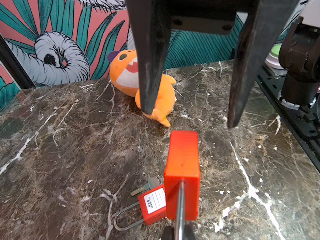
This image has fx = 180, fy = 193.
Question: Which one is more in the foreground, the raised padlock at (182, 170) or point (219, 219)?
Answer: raised padlock at (182, 170)

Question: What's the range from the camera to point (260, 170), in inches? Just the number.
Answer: 11.4

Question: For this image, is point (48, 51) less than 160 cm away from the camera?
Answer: yes

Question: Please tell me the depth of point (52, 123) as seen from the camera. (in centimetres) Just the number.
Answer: 48.6

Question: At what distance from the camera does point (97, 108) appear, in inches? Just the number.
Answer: 19.7

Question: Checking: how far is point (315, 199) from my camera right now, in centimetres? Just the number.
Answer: 23.9

